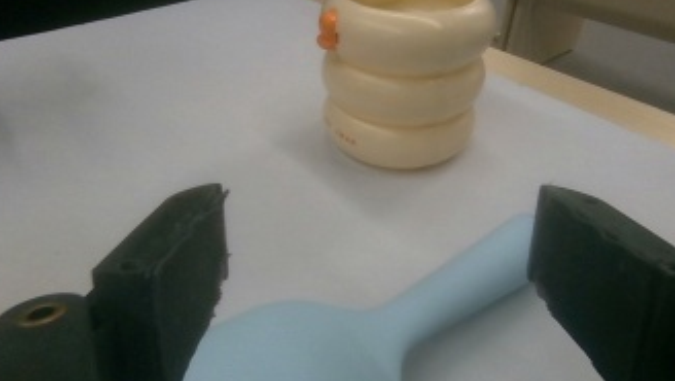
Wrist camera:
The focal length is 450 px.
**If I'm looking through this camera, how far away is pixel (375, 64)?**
0.248m

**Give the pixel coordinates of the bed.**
no bed in this image

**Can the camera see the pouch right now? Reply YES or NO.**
NO

